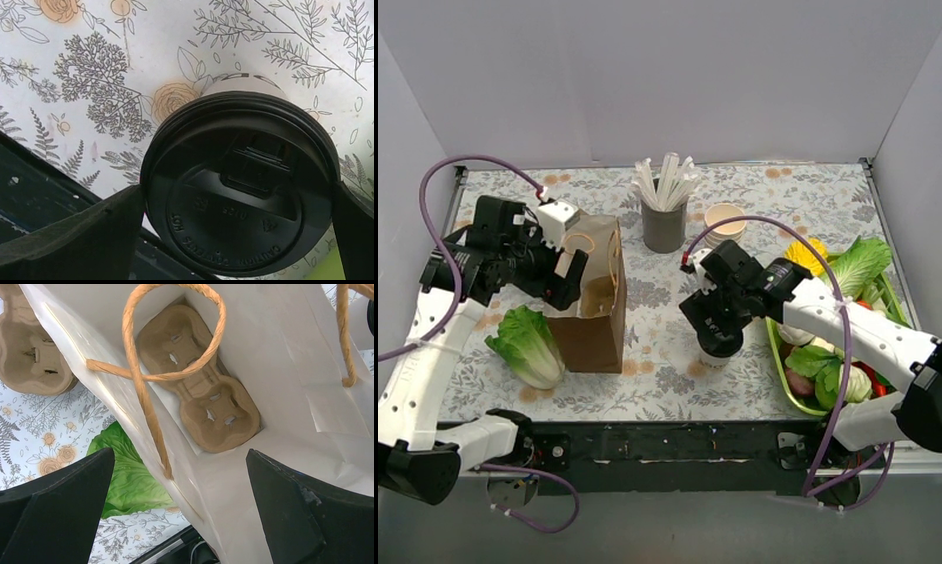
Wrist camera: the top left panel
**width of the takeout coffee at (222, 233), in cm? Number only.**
8.2

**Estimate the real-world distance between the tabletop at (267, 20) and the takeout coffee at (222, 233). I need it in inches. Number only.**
5.6

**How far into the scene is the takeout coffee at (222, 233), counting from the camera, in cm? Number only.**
15.7

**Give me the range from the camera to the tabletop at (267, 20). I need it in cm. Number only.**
22.8

